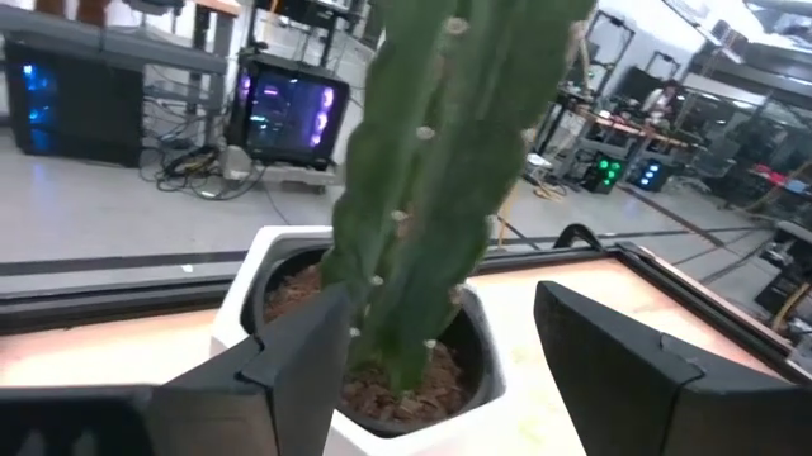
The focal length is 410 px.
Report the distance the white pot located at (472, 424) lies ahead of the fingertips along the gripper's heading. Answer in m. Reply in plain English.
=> The approach depth from the fingertips to the white pot located at (472, 424) is about 0.024m.
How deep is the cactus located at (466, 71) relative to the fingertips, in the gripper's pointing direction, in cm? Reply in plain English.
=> The cactus located at (466, 71) lies ahead of the gripper tips, along the gripper axis, by 2.7cm.
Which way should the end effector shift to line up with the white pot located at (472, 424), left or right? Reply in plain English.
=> Relative to the end effector, the white pot located at (472, 424) falls on the right.
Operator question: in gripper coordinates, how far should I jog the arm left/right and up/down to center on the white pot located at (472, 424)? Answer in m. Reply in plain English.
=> To center the white pot located at (472, 424) on the tool axis, the gripper moves 0.014m to the right and 0.067m down.
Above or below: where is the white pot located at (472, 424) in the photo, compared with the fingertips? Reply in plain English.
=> The white pot located at (472, 424) appears below the fingertips in the photo.
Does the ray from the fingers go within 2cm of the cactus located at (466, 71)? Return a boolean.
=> False
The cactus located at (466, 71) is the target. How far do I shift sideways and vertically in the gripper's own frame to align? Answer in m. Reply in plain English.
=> In the gripper frame, pointing the fingers straight at the cactus located at (466, 71) calls for a shift of 0.006m to the right and 0.058m up.
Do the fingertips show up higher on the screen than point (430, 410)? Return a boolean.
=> True.
